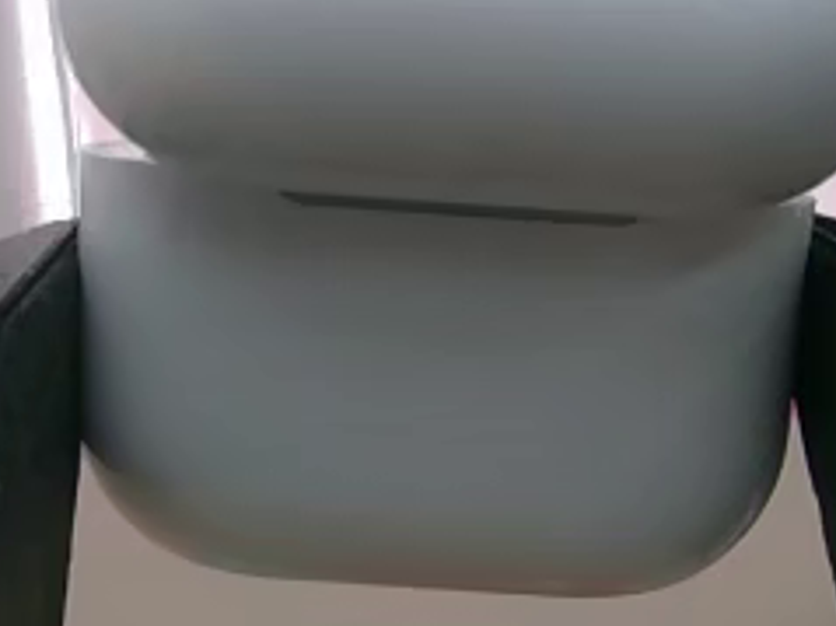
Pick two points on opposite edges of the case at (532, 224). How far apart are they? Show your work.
True size ≈ 4.7 cm
Opposite edges: (83, 192), (806, 244)
Size in pixels = sqrt((806 - 83)^2 + (244 - 192)^2) = 725 px
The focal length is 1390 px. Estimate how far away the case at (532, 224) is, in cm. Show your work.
Distance = focal length * true size / size in pixels = 1390 * 4.7 / 725 = 9.0 cm
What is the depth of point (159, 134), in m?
0.08
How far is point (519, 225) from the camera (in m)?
0.09
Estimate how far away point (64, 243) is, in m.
0.10
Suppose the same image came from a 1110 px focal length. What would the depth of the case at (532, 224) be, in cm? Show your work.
Distance = focal length * true size / size in pixels = 1110 * 4.7 / 725 = 7.2 cm
